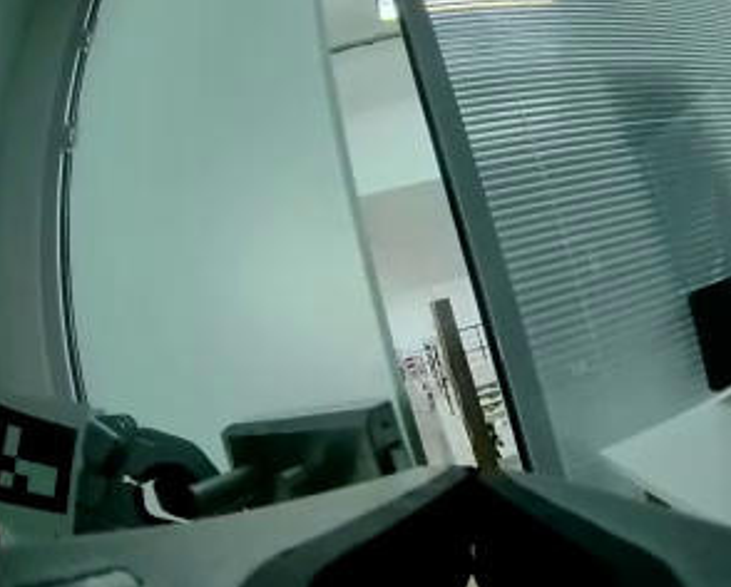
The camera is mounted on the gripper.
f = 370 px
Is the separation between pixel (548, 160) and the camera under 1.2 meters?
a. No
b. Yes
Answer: b.
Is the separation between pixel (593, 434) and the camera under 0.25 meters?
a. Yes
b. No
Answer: b.
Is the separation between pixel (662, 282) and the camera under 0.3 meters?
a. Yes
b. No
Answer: b.
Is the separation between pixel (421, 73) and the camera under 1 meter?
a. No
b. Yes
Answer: b.
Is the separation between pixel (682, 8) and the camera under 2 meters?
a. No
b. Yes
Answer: b.
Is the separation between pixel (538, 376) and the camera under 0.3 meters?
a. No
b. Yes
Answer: a.
